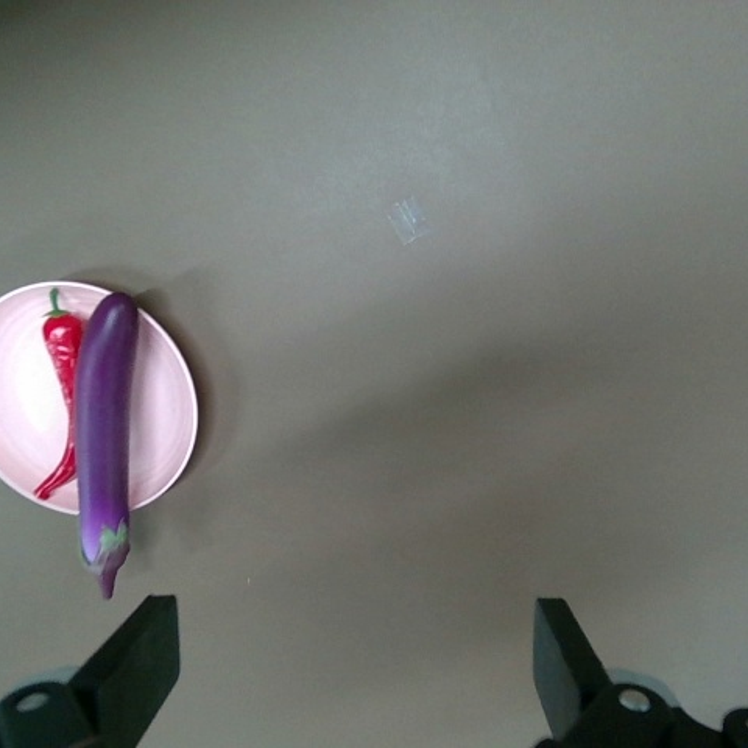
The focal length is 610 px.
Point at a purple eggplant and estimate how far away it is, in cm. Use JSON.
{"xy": [105, 423], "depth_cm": 45.3}
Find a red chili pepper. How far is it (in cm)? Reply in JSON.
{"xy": [59, 351], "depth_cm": 46.7}
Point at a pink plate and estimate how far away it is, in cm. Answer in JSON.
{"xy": [3, 391], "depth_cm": 49.5}
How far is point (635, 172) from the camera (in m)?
0.44
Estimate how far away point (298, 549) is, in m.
0.54
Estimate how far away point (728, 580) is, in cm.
53.2
